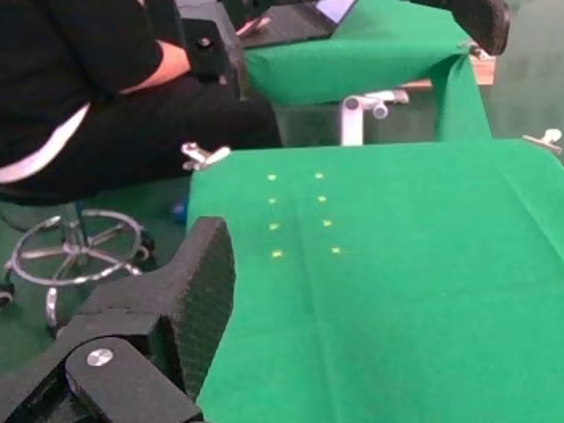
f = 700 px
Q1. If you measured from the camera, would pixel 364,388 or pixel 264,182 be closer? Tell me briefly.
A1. Pixel 364,388 sits closer.

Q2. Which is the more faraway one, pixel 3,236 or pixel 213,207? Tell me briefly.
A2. Pixel 3,236 is further.

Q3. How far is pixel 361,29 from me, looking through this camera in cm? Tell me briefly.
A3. About 159cm from the camera.

